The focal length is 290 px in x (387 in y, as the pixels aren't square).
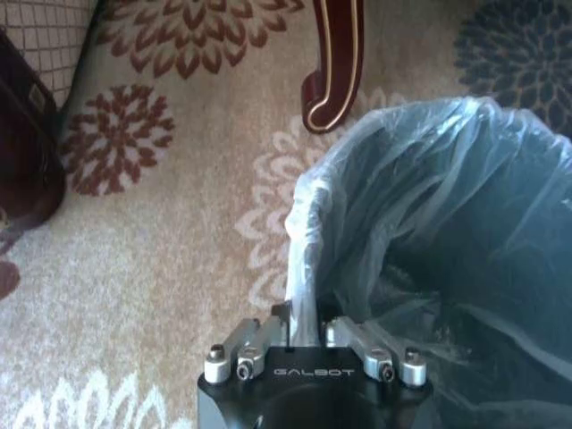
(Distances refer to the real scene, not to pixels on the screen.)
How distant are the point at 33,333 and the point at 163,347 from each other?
0.221 metres

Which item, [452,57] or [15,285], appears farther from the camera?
[452,57]

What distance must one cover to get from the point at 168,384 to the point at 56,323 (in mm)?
217

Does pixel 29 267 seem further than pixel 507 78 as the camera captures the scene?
No

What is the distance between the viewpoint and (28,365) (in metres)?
0.469

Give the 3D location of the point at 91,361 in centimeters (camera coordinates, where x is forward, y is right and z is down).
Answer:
(47.4, -32.7, 17.8)

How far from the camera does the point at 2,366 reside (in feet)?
1.524

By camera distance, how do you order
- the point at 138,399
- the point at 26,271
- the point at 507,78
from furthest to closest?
1. the point at 507,78
2. the point at 26,271
3. the point at 138,399

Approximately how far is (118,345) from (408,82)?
707 millimetres

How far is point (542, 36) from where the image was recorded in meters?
0.714

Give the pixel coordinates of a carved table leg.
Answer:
(332, 63)

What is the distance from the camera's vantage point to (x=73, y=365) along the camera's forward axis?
1.545ft

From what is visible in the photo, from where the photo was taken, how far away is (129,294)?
0.515 metres

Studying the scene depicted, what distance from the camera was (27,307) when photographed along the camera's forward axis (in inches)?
19.83

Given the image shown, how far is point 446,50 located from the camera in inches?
27.61

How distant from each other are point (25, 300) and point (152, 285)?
0.221 m

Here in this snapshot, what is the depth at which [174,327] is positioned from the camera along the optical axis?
0.493 m

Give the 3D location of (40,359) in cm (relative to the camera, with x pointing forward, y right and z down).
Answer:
(47.2, -40.8, 17.6)
